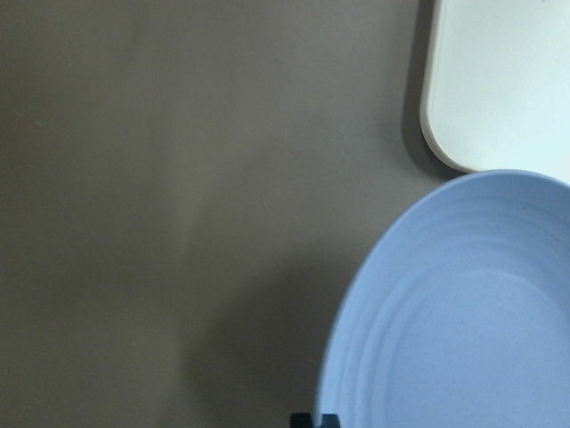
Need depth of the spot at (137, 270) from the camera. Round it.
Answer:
20 centimeters.
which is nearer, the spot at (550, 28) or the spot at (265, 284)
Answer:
The spot at (265, 284).
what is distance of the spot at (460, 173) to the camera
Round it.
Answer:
29 centimeters.
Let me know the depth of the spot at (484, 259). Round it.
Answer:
20 centimeters.
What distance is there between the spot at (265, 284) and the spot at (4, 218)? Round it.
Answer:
13 centimeters.
